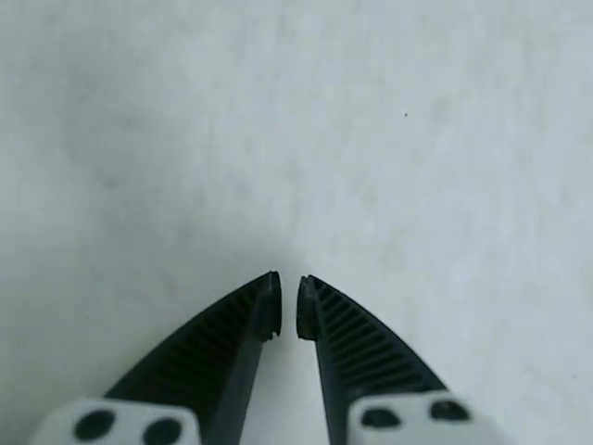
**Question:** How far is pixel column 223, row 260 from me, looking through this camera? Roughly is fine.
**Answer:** 14cm or so.

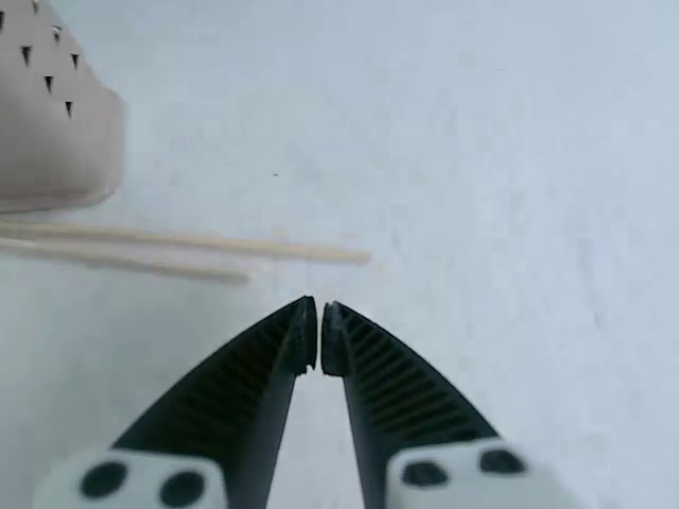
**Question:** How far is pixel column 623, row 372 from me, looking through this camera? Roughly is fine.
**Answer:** 21cm or so.

